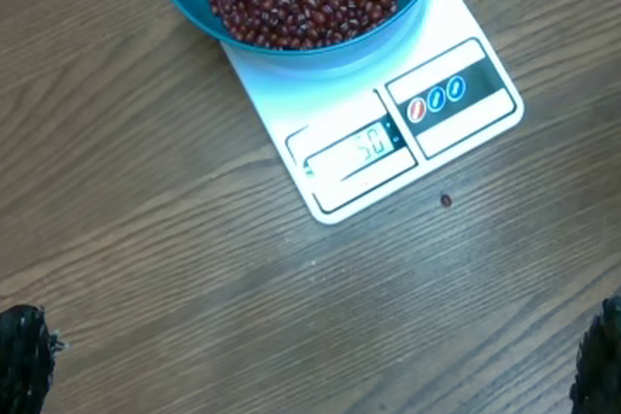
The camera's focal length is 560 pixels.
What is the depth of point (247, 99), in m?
0.39
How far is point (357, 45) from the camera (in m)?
0.30
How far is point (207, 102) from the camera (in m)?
0.39
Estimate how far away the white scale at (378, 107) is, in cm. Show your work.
True size ≈ 15.2 cm
Edge pixels: (273, 138), (481, 29)
Size in the image = √((481 - 273)² + (138 - 29)²) = 235 px
Depth = focal length × true size / size in the image = 560 × 15.2 / 235 = 36.2 cm
